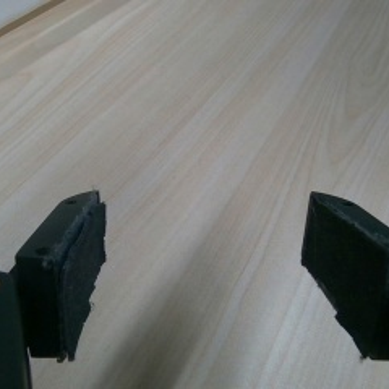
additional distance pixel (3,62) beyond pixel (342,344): 4.0 cm
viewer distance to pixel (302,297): 15.9 cm
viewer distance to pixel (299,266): 16.6 cm
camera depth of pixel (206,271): 15.5 cm
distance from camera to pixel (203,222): 16.7 cm
